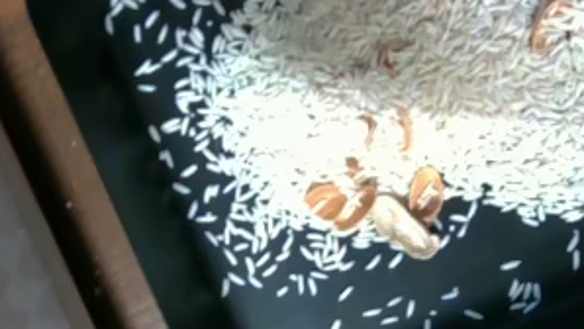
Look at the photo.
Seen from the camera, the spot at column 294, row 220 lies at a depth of 22.6 centimeters.
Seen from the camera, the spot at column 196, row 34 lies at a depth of 23.0 centimeters.
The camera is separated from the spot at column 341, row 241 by 22.5 centimeters.
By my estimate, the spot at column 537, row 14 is 21.9 centimeters from the camera.
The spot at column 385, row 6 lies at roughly 22.2 centimeters from the camera.
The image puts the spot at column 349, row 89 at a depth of 22.1 centimeters.
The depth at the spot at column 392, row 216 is 22.1 centimeters.
